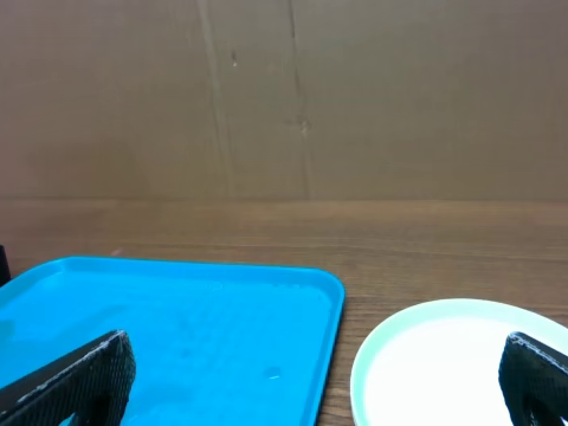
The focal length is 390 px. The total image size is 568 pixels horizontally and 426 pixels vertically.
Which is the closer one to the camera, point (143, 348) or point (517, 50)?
point (143, 348)

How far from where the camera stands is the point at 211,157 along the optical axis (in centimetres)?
68.6

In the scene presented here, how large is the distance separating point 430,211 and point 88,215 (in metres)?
0.588

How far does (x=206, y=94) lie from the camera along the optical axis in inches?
25.15

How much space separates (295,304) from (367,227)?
7.43 inches

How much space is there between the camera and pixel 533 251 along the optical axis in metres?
0.431

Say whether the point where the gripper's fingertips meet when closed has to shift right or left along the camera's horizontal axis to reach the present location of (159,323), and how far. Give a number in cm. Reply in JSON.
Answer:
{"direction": "left", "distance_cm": 13.5}

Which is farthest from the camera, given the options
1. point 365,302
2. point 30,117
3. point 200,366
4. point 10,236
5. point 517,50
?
point 30,117

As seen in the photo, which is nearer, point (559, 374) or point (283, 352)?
point (559, 374)

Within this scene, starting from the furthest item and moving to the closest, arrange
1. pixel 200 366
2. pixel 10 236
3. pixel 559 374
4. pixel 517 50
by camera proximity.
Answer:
pixel 10 236, pixel 517 50, pixel 200 366, pixel 559 374

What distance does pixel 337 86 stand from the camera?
1.876 feet

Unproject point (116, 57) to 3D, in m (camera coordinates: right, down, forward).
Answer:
(-0.277, -0.260, 0.660)

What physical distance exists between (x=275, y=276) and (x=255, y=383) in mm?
143

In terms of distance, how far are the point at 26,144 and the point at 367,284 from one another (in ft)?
2.428

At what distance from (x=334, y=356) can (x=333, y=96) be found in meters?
0.392

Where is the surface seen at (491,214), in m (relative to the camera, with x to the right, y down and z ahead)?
(0.297, 0.003, 0.525)

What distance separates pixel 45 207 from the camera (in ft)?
2.561

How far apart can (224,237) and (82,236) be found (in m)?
0.242

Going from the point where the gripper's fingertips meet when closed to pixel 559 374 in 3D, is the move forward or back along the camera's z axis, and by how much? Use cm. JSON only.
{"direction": "back", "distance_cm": 2.6}

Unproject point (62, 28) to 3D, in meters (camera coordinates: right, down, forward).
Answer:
(-0.369, -0.308, 0.668)

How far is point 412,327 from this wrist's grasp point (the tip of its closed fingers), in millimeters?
257

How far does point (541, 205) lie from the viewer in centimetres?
53.1

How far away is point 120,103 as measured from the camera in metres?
0.694

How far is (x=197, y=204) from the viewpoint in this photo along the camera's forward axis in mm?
703

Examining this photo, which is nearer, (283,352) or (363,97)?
(283,352)

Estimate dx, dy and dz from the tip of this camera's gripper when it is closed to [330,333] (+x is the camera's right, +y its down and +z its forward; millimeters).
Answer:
(36, 76, 257)

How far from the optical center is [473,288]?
387mm
